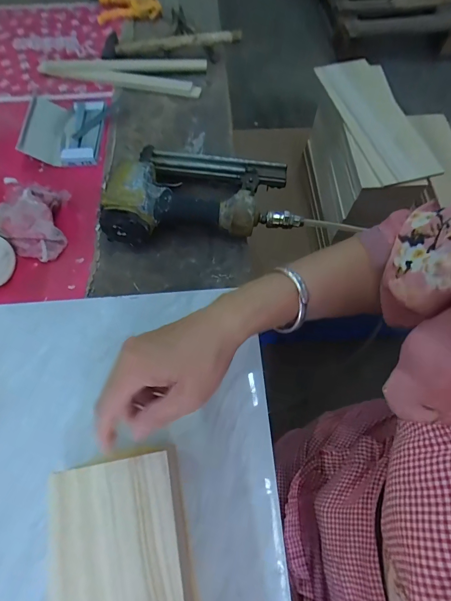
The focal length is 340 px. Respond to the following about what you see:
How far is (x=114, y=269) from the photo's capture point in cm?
45.1

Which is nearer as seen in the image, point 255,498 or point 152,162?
point 255,498

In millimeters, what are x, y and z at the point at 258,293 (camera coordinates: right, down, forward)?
(27, -5, 275)

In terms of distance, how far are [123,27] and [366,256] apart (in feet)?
2.24

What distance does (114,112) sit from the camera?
56.3cm

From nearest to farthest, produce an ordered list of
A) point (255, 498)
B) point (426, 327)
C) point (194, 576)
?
point (426, 327) < point (194, 576) < point (255, 498)

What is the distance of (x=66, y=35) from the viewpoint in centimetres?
64.6

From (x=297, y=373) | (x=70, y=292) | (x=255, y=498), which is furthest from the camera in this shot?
(x=297, y=373)

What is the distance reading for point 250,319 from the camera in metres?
0.27

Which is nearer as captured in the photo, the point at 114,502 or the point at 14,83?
the point at 114,502

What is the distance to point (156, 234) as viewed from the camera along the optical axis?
1.460 feet

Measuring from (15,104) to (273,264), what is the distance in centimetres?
58.9

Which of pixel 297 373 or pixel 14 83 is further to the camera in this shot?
pixel 297 373

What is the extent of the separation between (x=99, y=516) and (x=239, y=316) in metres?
0.20

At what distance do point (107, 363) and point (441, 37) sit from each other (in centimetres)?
209.0

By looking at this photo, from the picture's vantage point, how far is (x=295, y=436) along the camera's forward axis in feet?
1.63

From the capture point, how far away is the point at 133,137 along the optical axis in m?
0.55

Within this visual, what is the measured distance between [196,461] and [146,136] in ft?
1.59

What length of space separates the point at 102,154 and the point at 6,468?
44.2cm

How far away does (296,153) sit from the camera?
0.96m

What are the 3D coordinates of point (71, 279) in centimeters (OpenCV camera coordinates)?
(-20.4, -2.8, 44.5)

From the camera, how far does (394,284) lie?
28.1 centimetres

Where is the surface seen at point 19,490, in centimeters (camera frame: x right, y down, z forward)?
(-20.7, 19.1, 33.8)
